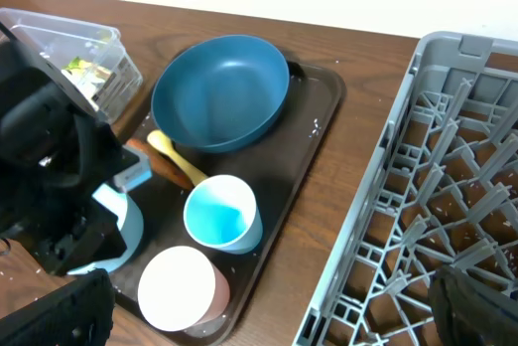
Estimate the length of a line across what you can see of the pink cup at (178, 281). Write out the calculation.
Physical size ≈ 7.6 cm
Endpoints: (168, 248), (193, 325)
Size in pixels = √((193 - 168)² + (325 - 248)²) = 81 px
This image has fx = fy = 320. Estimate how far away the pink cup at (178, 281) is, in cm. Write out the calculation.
Depth = focal length · physical size / size in pixels = 320 · 7.6 / 81 = 30.0 cm
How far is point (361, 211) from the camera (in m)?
0.306
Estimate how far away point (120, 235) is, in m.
0.346
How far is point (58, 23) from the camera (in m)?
0.546
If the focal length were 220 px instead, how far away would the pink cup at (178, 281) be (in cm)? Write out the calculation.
Depth = focal length · physical size / size in pixels = 220 · 7.6 / 81 = 20.6 cm
